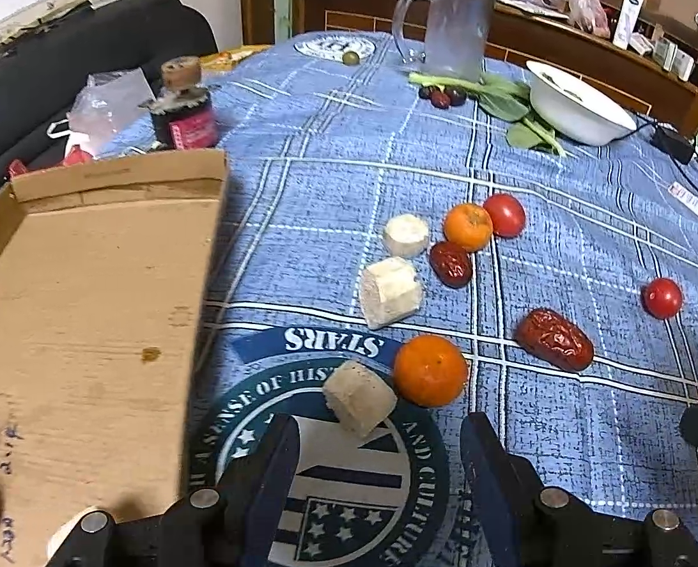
### Calculate the distance from the spot at pixel (381,222) to the spot at pixel (682,240). [centimeters] Roughly is fine. Leave out the unit.
30

### Point to a pale chunk.
(358,396)

### how far the blue-clothed desk @ (621,208) from the spot at pixel (151,218)
[centimeters] Roughly is fine. Leave out the unit.
39

### How far does the cardboard tray @ (78,298) lie from the point of view of this shot, in centimeters? Roughly is fine. Leave out the unit.
20

